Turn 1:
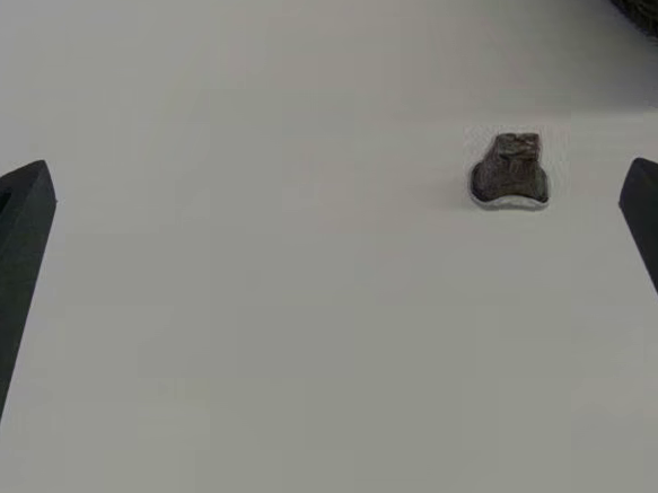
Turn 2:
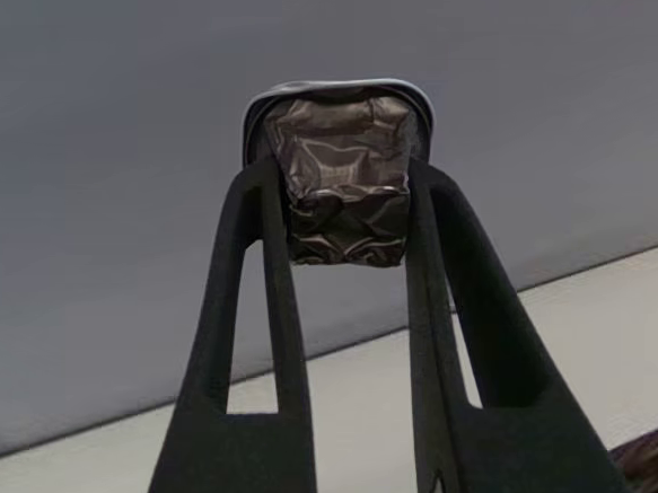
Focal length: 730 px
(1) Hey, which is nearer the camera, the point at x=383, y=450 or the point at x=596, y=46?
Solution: The point at x=596, y=46 is closer to the camera.
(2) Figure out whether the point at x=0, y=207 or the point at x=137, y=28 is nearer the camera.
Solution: Should be the point at x=137, y=28.
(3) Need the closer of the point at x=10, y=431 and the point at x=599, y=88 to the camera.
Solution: the point at x=599, y=88
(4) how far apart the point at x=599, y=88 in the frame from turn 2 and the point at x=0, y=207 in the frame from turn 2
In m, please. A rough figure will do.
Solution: roughly 0.21 metres
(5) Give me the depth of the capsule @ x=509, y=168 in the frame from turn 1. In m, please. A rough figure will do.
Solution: The camera is 0.31 metres from the capsule @ x=509, y=168 in the frame from turn 1.
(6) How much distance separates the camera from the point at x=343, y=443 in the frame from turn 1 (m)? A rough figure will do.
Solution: It's about 0.24 metres away.
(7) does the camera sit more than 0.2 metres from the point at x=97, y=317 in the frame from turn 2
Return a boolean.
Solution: true
